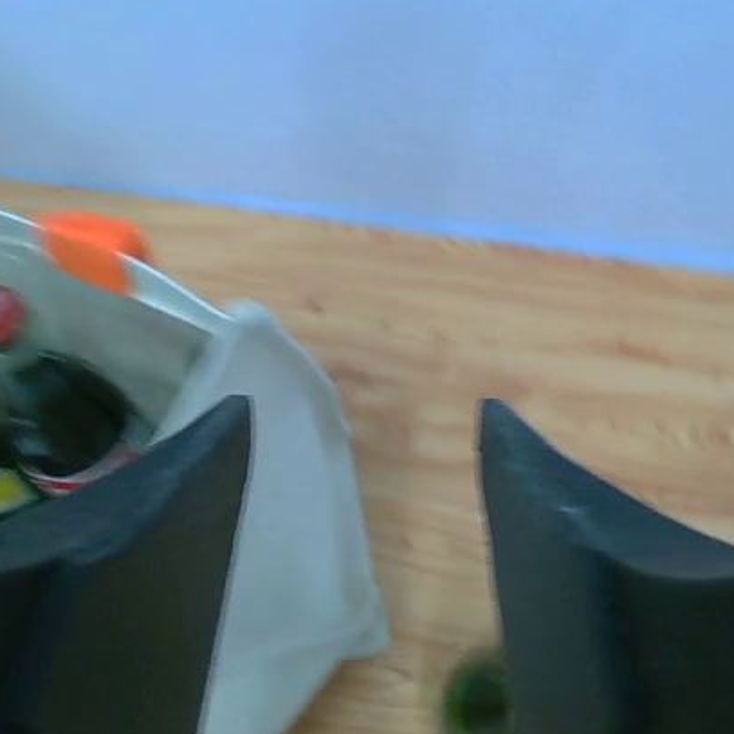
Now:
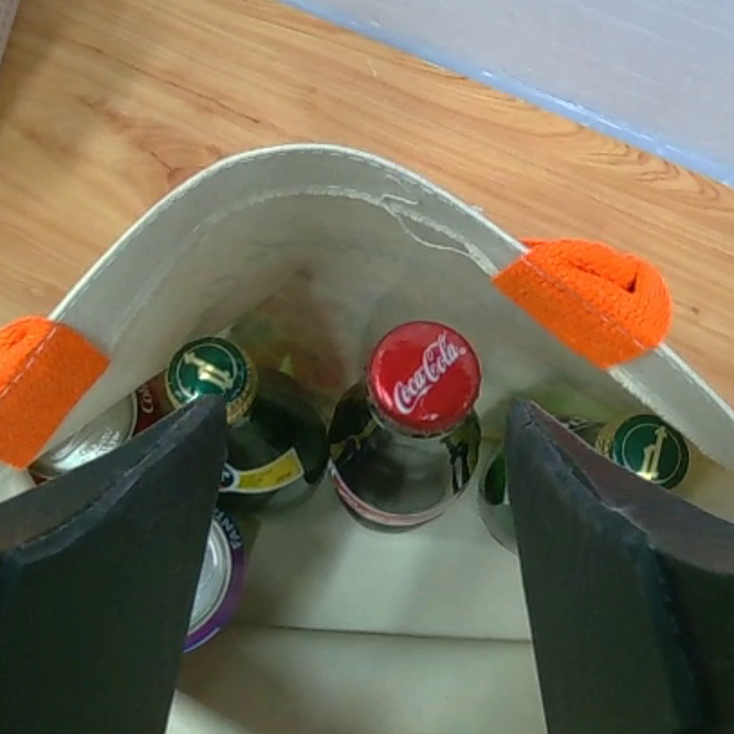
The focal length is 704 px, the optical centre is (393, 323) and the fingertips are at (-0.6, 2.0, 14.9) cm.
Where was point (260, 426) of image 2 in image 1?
out of view
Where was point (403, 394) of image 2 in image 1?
out of view
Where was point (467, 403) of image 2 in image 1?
[16, 326]
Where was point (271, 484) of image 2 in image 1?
out of view
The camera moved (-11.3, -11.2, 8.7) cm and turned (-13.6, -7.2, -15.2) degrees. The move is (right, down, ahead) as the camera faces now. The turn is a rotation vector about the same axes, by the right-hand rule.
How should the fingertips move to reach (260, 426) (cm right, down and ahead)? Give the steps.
Match in image 1: out of view, so can't triangulate
Estimated depth ≈ 26.5 cm
Right of the camera = (x - centre x) × depth / focal length = (260 - 393) × 26.5 / 704 = -5.0 cm
Down from the camera = (y - centre y) × depth / focal length = (426 - 323) × 26.5 / 704 = 3.9 cm
Offset = (right, down, depth) - fingertips = (-5.0, 3.9, 26.5) - (-0.6, 2.0, 14.9) = (-4.4, 1.9, 11.6) cm
Is that point where the fingertips would close? no
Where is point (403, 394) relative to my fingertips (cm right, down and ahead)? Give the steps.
Match in image 1: out of view, so can't triangulate
Estimated depth ≈ 16.5 cm
Right of the camera = (x - centre x) × depth / focal length = (403 - 393) × 16.5 / 704 = 0.2 cm
Down from the camera = (y - centre y) × depth / focal length = (394 - 323) × 16.5 / 704 = 1.7 cm
Offset = (right, down, depth) - fingertips = (0.2, 1.7, 16.5) - (-0.6, 2.0, 14.9) = (0.8, -0.3, 1.6) cm
Is that point where the fingertips would close? maybe
